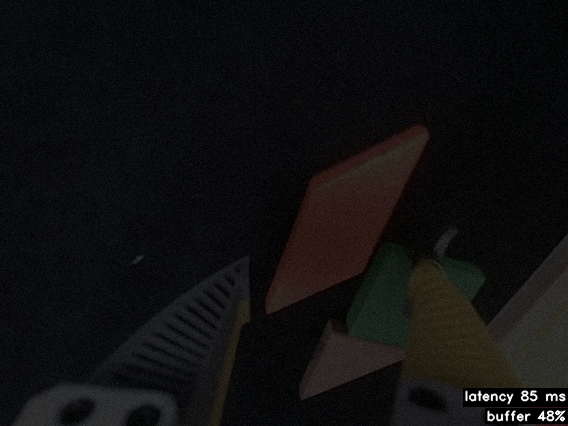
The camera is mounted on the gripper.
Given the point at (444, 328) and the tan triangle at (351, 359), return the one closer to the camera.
the point at (444, 328)
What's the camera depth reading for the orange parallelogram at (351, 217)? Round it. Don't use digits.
five inches
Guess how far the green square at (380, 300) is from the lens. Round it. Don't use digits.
five inches
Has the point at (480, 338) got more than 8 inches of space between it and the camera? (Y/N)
N
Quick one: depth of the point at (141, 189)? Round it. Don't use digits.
five inches
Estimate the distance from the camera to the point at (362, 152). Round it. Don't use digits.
five inches
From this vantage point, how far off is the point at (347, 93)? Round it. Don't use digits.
four inches
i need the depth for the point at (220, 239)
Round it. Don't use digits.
five inches
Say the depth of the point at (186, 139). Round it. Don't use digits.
five inches
